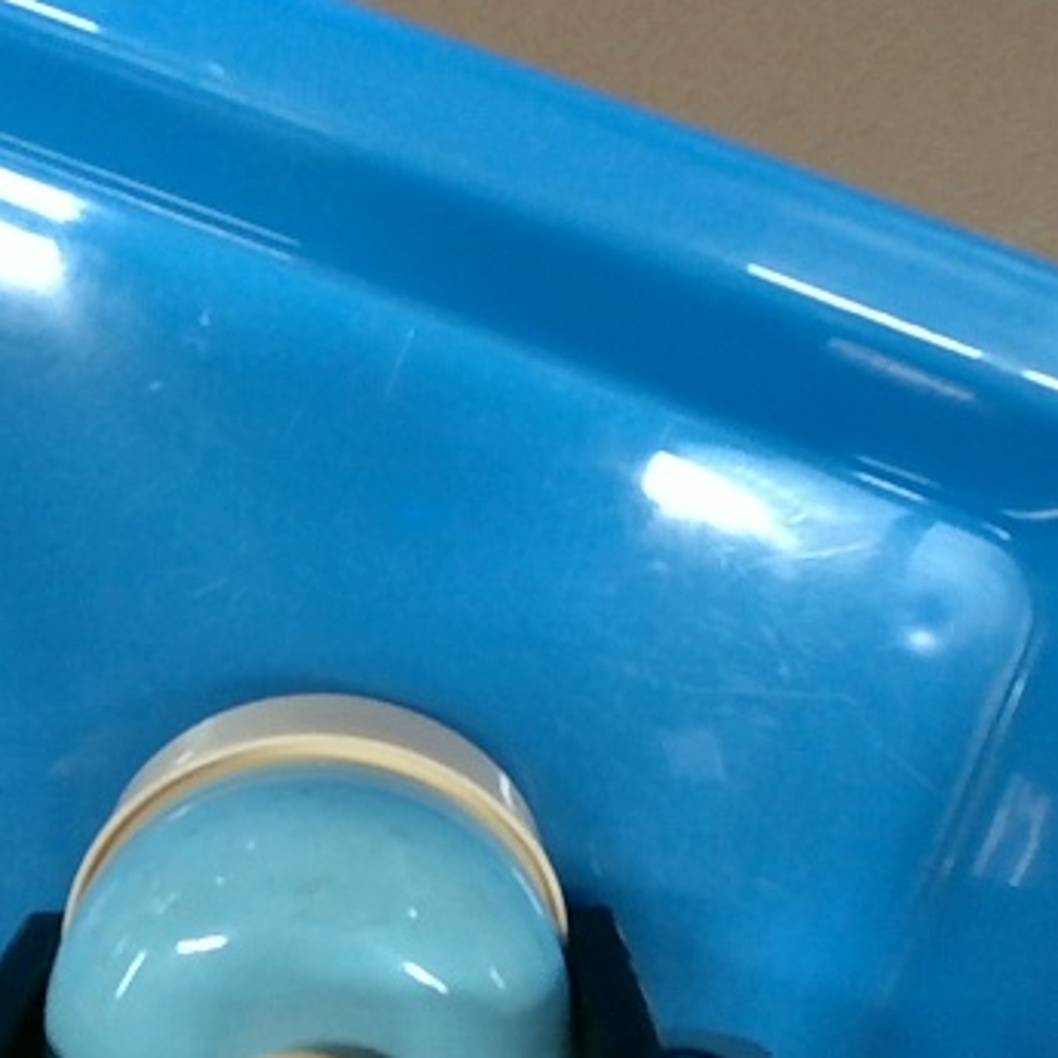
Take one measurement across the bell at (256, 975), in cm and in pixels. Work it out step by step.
True size ≈ 5.5 cm
Opposite edges: (50, 975), (565, 975)
Apparent size = 565 - 50 = 515 px
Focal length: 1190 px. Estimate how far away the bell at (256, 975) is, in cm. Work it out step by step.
Distance from the camera = focal length × true size / apparent size = 1190 × 5.5 / 515 = 12.7 cm
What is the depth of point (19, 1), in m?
0.12
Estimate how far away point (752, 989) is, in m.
0.15
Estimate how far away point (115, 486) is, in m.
0.15
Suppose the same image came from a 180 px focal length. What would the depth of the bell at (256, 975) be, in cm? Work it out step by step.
Distance from the camera = focal length × true size / apparent size = 180 × 5.5 / 515 = 1.9 cm
